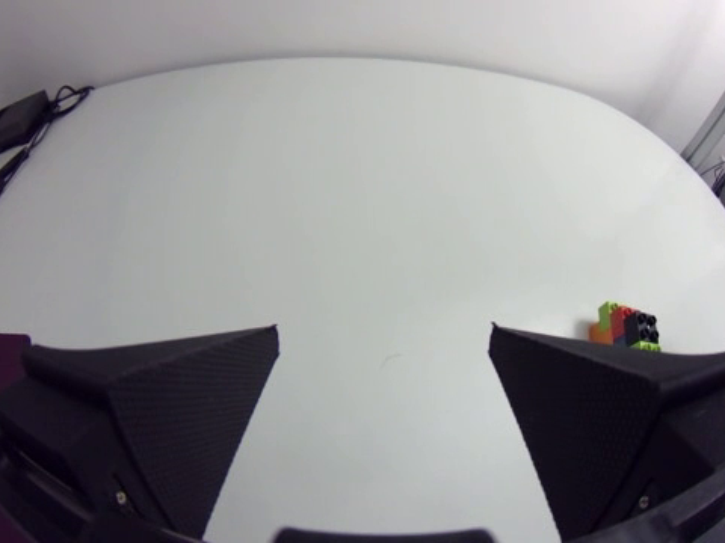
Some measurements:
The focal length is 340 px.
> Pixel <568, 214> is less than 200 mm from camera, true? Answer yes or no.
no
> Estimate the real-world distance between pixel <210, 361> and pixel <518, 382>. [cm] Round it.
My estimate is 8 cm.
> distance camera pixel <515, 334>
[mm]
About 90 mm from the camera.
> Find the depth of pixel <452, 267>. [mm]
Somewhere near 344 mm.
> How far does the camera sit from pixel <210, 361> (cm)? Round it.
Somewhere near 7 cm.
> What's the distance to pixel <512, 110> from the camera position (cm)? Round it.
The camera is 54 cm from pixel <512, 110>.
